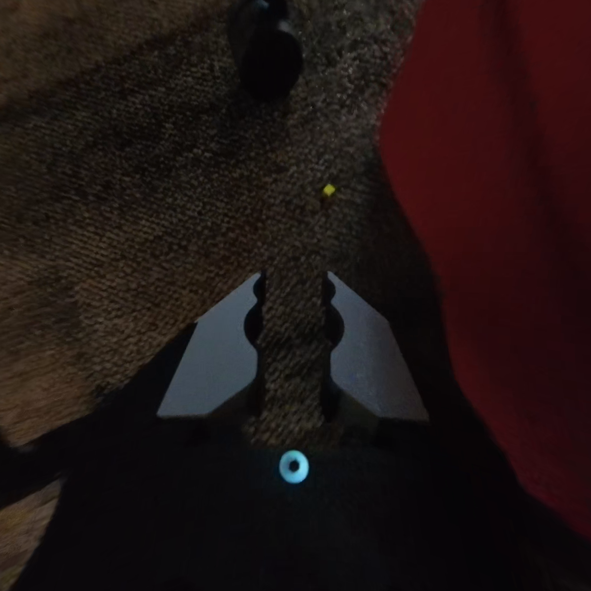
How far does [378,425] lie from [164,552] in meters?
0.05

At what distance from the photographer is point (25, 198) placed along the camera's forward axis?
278 millimetres

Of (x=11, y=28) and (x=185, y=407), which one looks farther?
(x=11, y=28)

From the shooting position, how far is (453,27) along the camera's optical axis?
0.12 meters

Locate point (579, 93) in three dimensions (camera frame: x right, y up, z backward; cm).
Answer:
(8.6, 6.2, -7.5)

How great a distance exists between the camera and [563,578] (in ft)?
0.56

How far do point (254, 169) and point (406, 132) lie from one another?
142mm

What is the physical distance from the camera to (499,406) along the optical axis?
5.48 inches

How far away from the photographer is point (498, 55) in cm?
10.1

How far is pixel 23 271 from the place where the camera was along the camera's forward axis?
10.57 inches

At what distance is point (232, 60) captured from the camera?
0.863 ft

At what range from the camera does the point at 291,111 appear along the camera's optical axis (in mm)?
250

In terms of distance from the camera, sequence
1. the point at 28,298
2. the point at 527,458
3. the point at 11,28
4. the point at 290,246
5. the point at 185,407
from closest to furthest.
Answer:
1. the point at 185,407
2. the point at 527,458
3. the point at 290,246
4. the point at 28,298
5. the point at 11,28

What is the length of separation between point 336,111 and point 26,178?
0.35m

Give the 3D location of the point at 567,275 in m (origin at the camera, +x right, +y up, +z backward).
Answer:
(0.098, 0.007, -0.089)

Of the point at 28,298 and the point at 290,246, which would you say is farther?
the point at 28,298

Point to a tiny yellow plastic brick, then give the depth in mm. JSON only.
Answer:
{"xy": [329, 190], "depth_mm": 234}

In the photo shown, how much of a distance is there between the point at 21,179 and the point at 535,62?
1.452 feet
